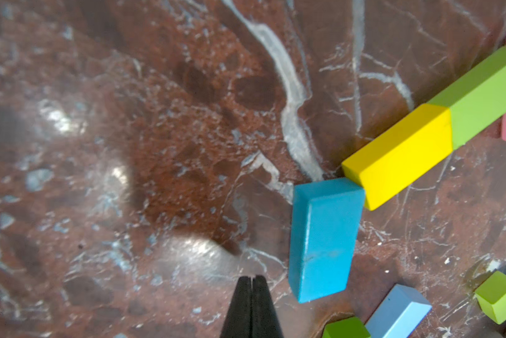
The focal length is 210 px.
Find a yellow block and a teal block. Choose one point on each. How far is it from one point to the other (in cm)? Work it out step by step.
Yellow block: pixel (400, 154), depth ≈ 9.5 cm
Teal block: pixel (322, 238), depth ≈ 9.7 cm
Difference across the image ≈ 5.0 cm
Depth difference = 9.7 − 9.5 = 0.2 cm
Straight-line distance = √(difference across the image² + depth difference²) = √(5.0² + 0.2²) = 5.0 cm
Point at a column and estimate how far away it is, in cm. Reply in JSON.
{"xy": [487, 88], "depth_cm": 9.5}
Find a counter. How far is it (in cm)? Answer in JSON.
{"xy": [117, 144], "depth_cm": 7.3}
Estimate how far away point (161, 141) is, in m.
0.08
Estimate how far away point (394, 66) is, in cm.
9.3
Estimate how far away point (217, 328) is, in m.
0.12
